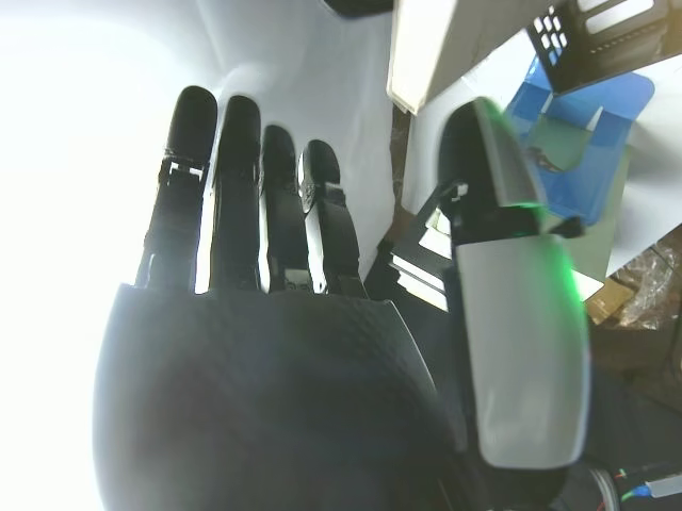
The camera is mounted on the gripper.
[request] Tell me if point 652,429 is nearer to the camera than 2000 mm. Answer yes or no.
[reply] yes
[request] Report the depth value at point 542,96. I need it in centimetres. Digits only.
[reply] 42.4
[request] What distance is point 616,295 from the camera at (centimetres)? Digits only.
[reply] 102.7
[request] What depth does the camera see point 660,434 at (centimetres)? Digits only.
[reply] 83.6
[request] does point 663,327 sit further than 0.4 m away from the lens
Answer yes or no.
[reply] yes
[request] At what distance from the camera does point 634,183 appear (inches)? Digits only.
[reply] 18.3
